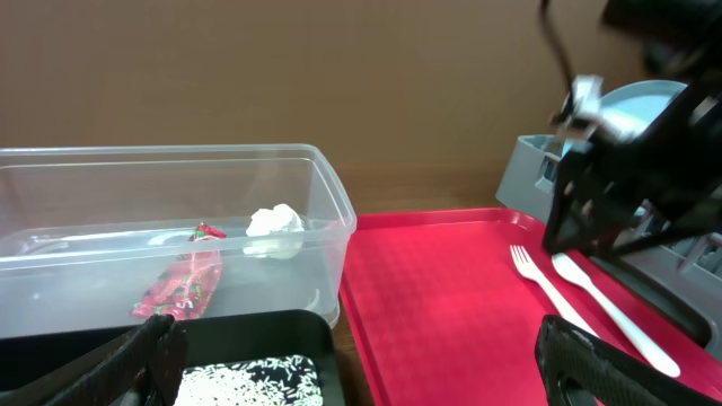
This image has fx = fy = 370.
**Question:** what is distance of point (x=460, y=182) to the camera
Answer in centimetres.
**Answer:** 63.0 centimetres.

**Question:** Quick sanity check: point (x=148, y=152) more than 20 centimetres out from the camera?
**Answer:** Yes.

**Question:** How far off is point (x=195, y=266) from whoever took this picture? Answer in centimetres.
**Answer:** 24.6 centimetres.

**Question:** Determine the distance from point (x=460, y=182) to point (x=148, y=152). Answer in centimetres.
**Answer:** 46.7 centimetres.

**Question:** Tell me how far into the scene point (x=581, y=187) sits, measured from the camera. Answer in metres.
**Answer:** 0.265 metres.

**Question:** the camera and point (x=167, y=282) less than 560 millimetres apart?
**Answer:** Yes.

